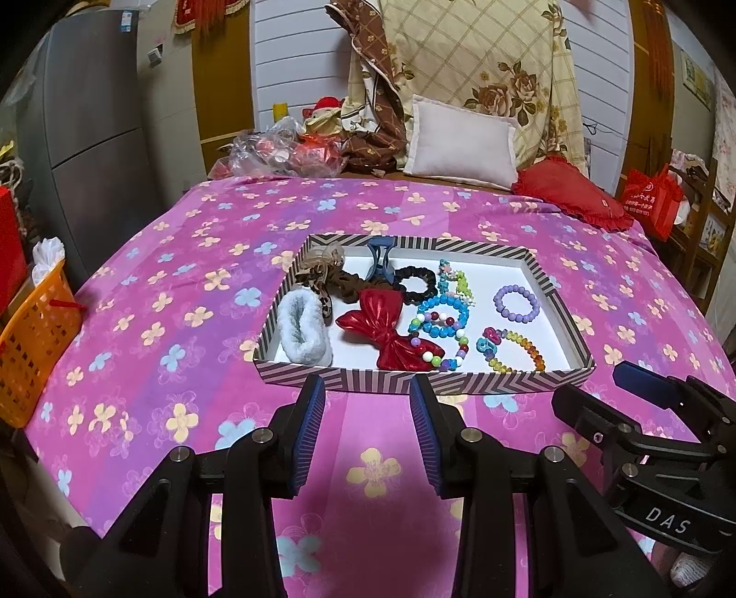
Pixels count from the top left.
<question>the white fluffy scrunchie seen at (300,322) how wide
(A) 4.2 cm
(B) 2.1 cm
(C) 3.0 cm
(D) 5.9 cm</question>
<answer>A</answer>
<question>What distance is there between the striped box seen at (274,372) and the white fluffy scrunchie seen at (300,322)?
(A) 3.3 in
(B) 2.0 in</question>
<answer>B</answer>
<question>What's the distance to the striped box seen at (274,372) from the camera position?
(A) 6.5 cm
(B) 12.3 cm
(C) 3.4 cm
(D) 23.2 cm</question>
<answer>D</answer>
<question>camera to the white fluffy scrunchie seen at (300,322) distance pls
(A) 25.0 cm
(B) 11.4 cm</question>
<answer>A</answer>
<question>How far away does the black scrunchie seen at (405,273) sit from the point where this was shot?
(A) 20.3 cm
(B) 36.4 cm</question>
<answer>B</answer>
